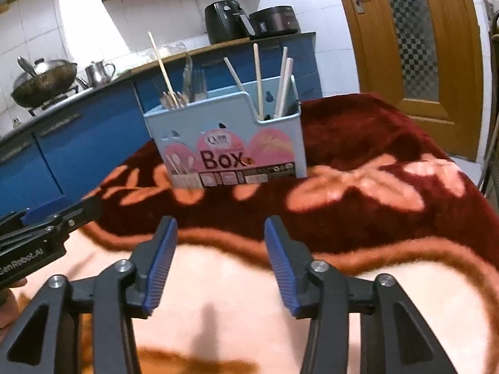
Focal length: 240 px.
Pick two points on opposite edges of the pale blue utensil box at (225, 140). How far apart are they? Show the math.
Actual span ≈ 12.7 cm
Edges: (219, 88), (231, 184)
Span in the image = √((231 - 219)² + (184 - 88)²) = 97 px
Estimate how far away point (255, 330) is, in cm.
11.8
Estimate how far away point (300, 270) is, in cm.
7.6
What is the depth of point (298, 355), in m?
0.094
